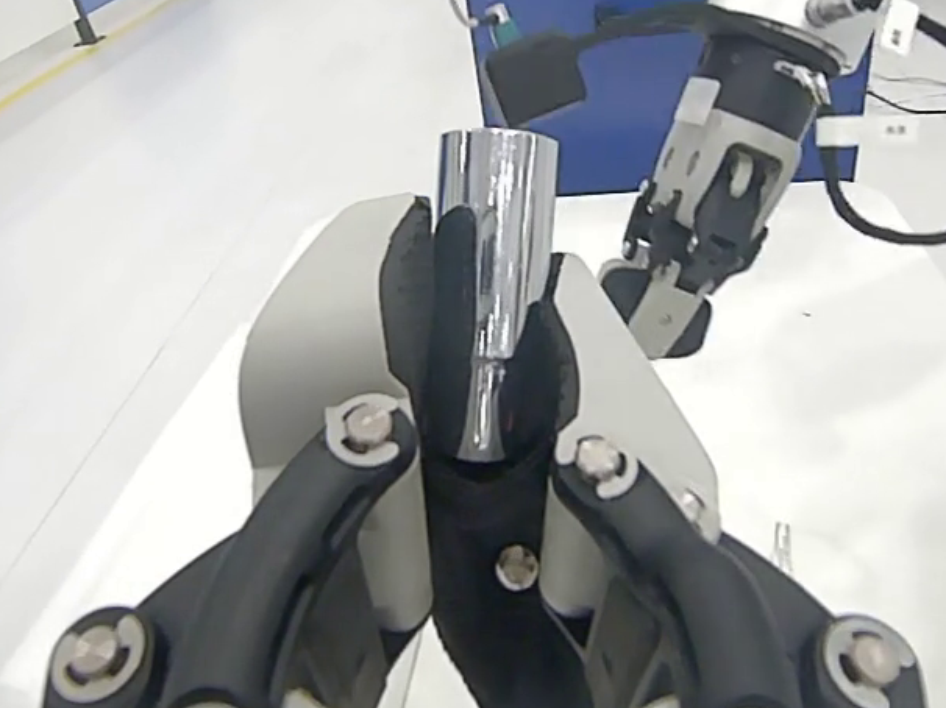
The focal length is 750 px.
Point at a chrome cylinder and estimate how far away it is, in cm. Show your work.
Location: (498, 173)
Edge pixels: (482, 460), (500, 129)
Span in the image = √((500 − 482)² + (460 − 129)²) = 331 px
Actual span ≈ 5.2 cm
Distance from the camera = focal length × actual span ÷ span in the image = 750 × 5.2 ÷ 331 = 11.8 cm
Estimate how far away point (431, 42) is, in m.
3.363
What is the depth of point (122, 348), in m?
1.727
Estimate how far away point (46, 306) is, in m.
1.926
